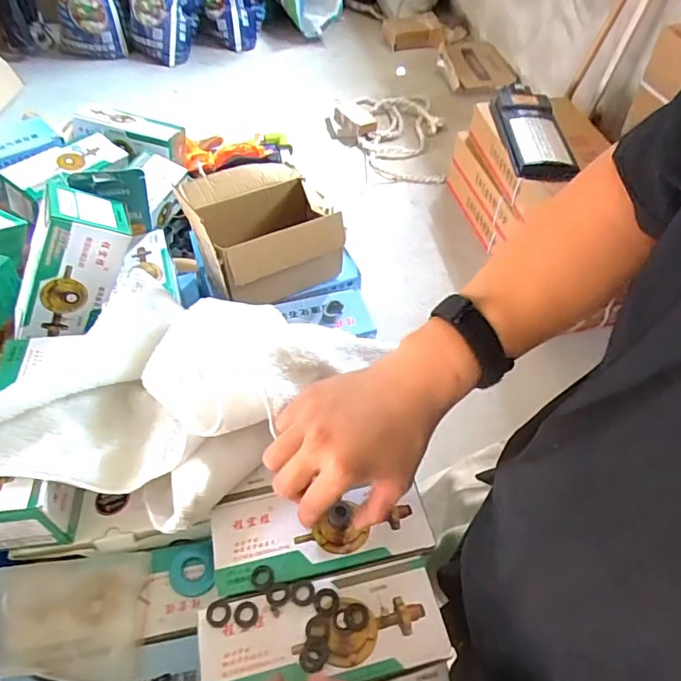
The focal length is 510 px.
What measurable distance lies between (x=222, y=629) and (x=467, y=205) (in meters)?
2.142

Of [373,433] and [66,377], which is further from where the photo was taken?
[66,377]

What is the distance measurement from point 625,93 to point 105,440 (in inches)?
106.13

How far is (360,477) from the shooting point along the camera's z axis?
344mm

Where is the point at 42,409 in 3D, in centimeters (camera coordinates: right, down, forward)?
(-25.6, 5.9, 43.5)

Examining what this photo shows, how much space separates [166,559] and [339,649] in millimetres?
193

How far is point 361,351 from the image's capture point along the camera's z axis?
493 millimetres

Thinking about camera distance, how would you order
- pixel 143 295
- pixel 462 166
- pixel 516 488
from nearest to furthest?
pixel 516 488 → pixel 143 295 → pixel 462 166

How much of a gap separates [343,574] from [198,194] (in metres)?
0.415

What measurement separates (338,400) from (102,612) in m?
0.300

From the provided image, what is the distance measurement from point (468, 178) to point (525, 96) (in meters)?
0.365

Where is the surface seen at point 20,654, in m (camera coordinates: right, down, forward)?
(-0.263, 0.258, 0.416)

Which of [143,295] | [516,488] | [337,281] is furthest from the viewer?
[337,281]

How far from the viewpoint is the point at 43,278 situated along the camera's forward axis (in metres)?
0.518

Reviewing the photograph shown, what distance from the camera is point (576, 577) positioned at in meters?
0.256

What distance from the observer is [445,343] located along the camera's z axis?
1.194ft

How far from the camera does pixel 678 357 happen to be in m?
0.235

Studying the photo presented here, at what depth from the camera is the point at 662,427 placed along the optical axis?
223 mm

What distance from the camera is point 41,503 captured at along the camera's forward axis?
401mm

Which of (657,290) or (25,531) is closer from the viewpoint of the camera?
(657,290)

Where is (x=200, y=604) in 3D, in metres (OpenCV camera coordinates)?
(-0.126, 0.238, 0.456)

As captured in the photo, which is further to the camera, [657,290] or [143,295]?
[143,295]

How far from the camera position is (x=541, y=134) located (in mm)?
1894
